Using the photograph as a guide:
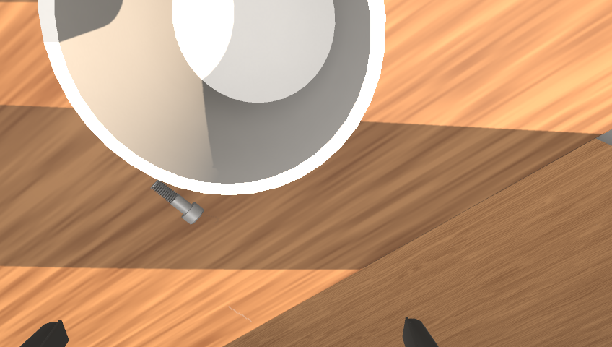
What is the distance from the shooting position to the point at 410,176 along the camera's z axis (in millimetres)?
180

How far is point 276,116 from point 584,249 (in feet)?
4.330

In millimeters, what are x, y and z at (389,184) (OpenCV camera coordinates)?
(40, 5, 182)

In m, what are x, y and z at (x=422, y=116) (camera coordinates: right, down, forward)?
(0.052, -0.025, 0.168)

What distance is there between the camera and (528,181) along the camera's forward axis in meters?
1.027

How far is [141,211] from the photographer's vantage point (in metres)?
0.184

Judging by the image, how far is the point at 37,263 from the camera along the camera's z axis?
0.196 m

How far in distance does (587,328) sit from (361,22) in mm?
1593

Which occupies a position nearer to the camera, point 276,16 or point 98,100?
point 98,100

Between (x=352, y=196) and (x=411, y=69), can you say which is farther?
(x=352, y=196)

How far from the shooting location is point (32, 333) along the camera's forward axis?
8.48 inches

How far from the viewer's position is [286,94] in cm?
15.8

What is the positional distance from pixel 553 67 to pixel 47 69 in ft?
0.690

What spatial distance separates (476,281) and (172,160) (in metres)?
1.256

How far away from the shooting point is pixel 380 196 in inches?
7.26

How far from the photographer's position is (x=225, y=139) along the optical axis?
4.59 inches

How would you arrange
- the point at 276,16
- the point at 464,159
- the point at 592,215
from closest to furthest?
the point at 276,16
the point at 464,159
the point at 592,215
